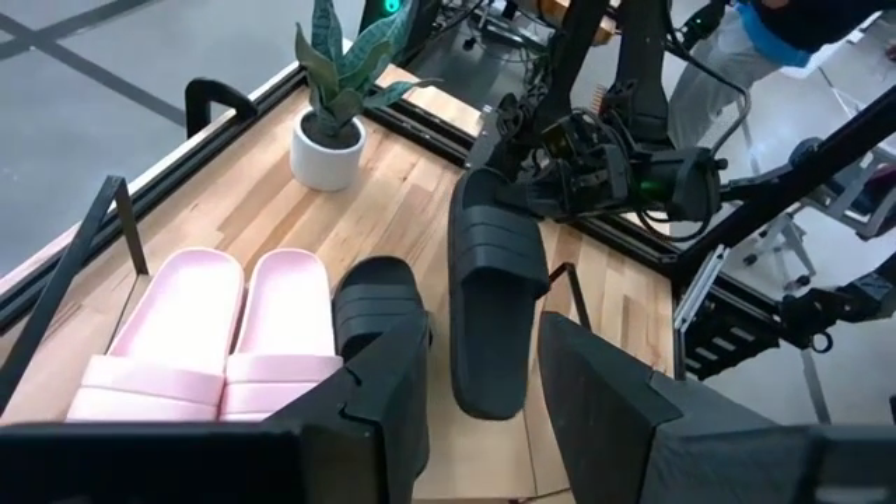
**Question:** left/right + up/down from the tool axis to the pink slide @ (154,382)
Use a full sentence.
**Answer:** Aligning the claw with the pink slide @ (154,382) in the gripper frame takes 23.2 cm to the left and 14.8 cm down.

**Question:** As the gripper's camera sees it, which way, up or down, to aim at the black slide @ (490,370)? Use a full sentence.
**Answer:** In the wrist camera image, pointing straight at the black slide @ (490,370) requires the gripper to move down.

**Question:** Robot, how far forward along the tool axis is the pink slide @ (154,382) from your fingertips? Use a full sentence.
**Answer:** Depth-wise, along the approach, the pink slide @ (154,382) lies in front of the fingers by 18.5 cm.

